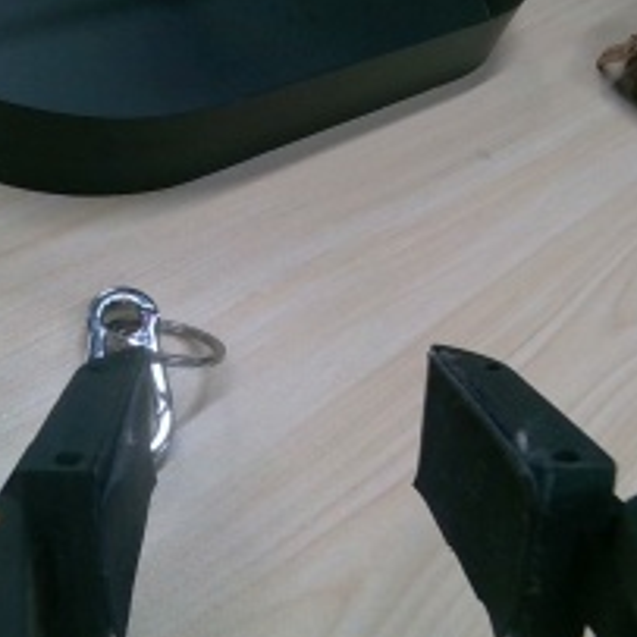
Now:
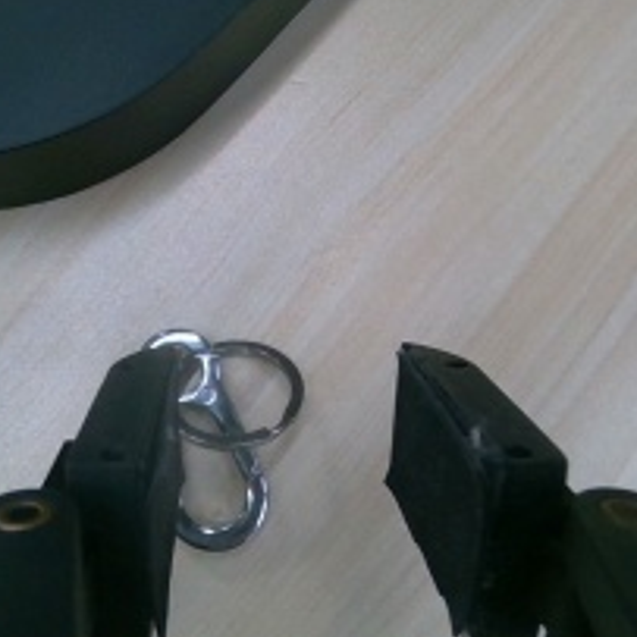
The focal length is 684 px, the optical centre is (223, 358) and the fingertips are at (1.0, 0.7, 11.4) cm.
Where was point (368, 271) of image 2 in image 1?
[290, 310]
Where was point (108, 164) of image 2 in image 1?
[107, 182]
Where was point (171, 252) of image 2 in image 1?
[138, 254]
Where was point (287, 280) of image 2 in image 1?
[225, 298]
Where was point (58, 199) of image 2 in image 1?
[61, 195]
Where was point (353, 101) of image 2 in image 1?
[299, 208]
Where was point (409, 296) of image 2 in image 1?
[318, 336]
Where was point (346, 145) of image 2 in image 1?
[290, 230]
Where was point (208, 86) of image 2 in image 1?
[199, 164]
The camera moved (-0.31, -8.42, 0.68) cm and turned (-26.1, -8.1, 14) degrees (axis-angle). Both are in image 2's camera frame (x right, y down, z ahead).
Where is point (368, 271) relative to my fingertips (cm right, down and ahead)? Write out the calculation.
In image 1: (290, 310)
Lens distortion: small
Without the rotation = (290, 310) rotated by (26.1, 8.1, -14) degrees = (350, -74)
Disparity in y = -74 - 271 = -345 px
Pixels from centre = -74 - 358 = -432 px
Depth = (focal length * move down - pixels from centre * move ahead) / disparity = (684 * (-8.42) - (-432) * 0.68) / (-345) = (-5759.28 - (-293.76)) / (-345) = -5465.52 / (-345) = 15.8 cm
Right of the camera = (x - centre x) * depth / focal length = (368 - 223) * 15.8 / 684 = 3.3 cm
Down from the camera = (y - centre y) * depth / focal length = (271 - 358) * 15.8 / 684 = -2.0 cm
From the fingertips = (right, down, depth) - fingertips = (3.3, -2.0, 15.8) - (1.0, 0.7, 11.4) = (2.3, -2.7, 4.4) cm
Between the fingers? no
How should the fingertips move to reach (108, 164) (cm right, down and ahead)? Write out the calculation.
In image 1: (107, 182)
Lens distortion: small
Without the rotation = (107, 182) rotated by (26.1, 8.1, -14) degrees = (96, -180)
Disparity in y = -180 - 164 = -344 px
Pixels from centre = -180 - 358 = -538 px
Depth = (focal length * move down - pixels from centre * move ahead) / disparity = (684 * (-8.42) - (-538) * 0.68) / (-344) = (-5759.28 - (-365.84)) / (-344) = -5393.44 / (-344) = 15.7 cm
Right of the camera = (x - centre x) * depth / focal length = (108 - 223) * 15.7 / 684 = -2.6 cm
Down from the camera = (y - centre y) * depth / focal length = (164 - 358) * 15.7 / 684 = -4.5 cm
From the fingertips = (right, down, depth) - fingertips = (-2.6, -4.5, 15.7) - (1.0, 0.7, 11.4) = (-3.6, -5.2, 4.3) cm
Between the fingers? no
